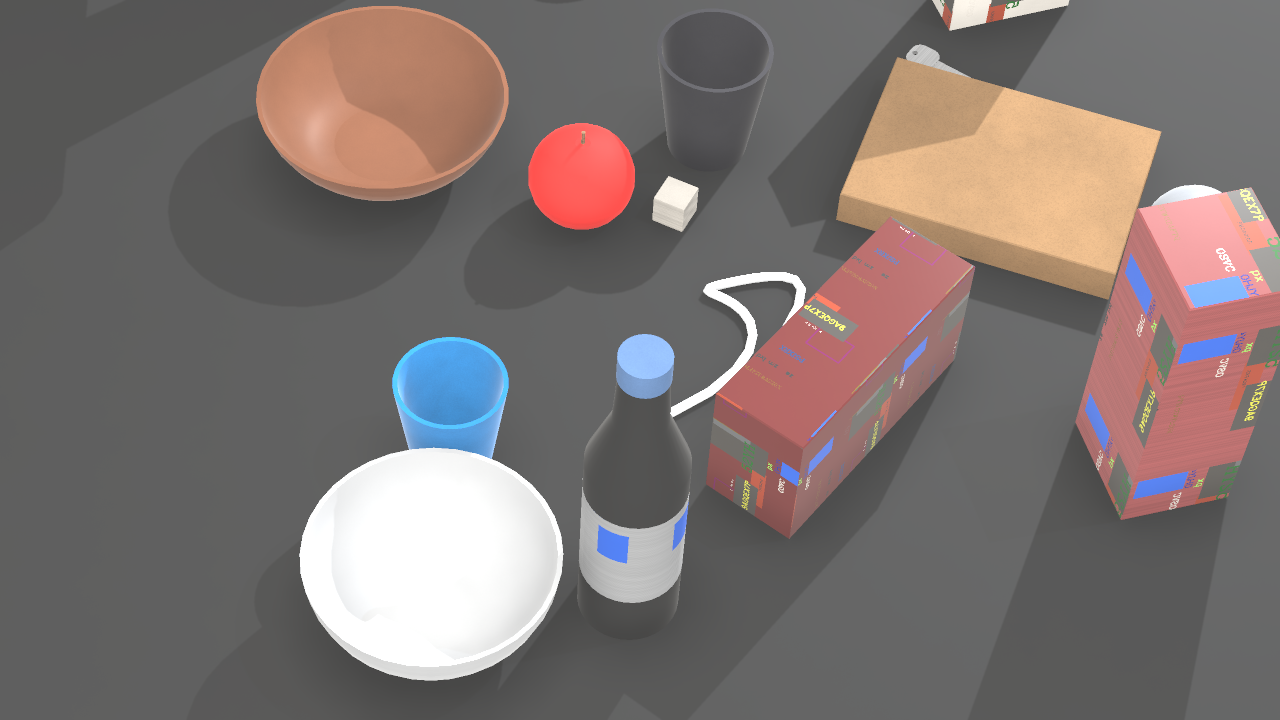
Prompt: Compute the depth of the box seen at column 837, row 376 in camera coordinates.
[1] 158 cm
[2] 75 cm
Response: [1]

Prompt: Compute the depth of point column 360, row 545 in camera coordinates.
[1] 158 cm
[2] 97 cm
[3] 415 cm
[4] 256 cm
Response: [1]

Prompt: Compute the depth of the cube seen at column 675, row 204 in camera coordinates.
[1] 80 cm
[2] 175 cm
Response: [2]

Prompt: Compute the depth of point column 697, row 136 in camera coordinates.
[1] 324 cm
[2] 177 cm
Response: [2]

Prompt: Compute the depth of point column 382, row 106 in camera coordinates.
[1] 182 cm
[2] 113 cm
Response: [1]

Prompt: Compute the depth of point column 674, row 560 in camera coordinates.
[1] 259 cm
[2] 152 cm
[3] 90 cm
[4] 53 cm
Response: [2]

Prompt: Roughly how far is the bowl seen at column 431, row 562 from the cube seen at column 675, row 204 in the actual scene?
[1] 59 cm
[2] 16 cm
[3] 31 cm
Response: [3]

